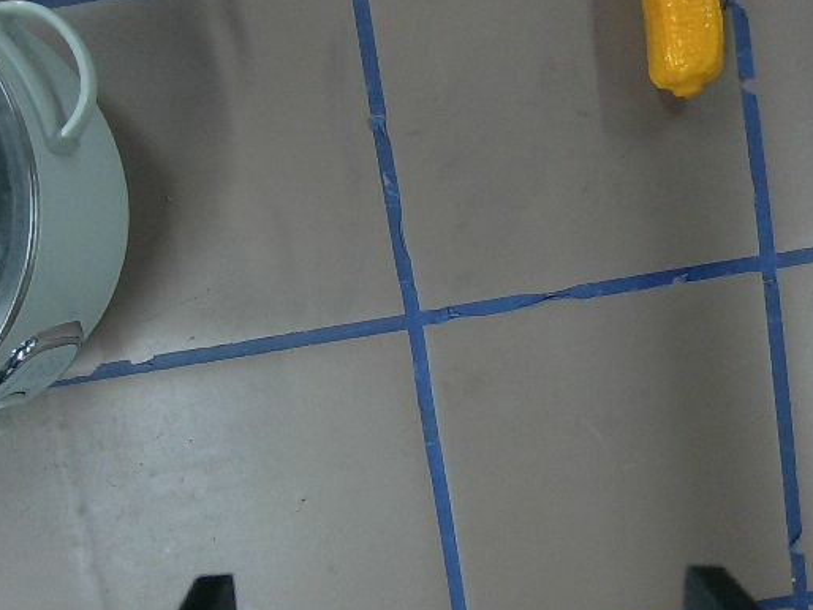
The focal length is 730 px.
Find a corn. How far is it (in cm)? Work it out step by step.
Pixel: (684, 15)
Opposite edges: (646, 22), (719, 12)
Size in pixels = sqrt((719 - 646)**2 + (22 - 12)**2) = 74 px
Real size ~ 4.1 cm
Distance from the camera = focal length * real size / size in pixels = 730 * 4.1 / 74 = 40.4 cm
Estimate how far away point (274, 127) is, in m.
0.466
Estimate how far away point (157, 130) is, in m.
0.466
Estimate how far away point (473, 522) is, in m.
0.495
